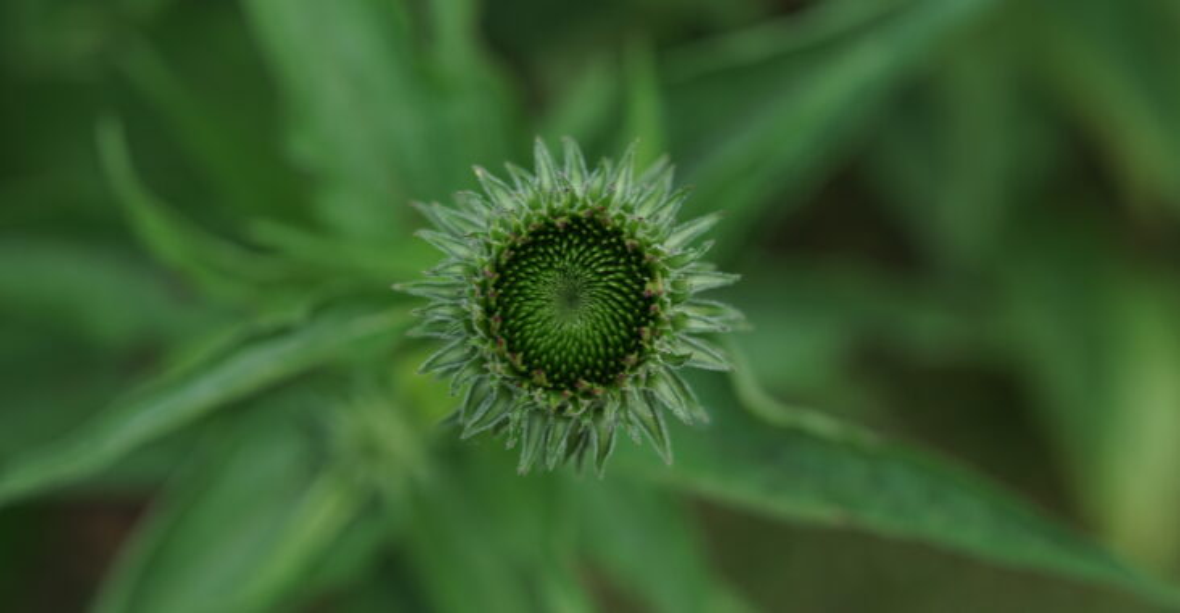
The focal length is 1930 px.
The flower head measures 1.1 in across.
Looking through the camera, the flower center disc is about 6.5 in away.
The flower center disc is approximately 0.6 in in width.
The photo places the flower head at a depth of 6.5 in.
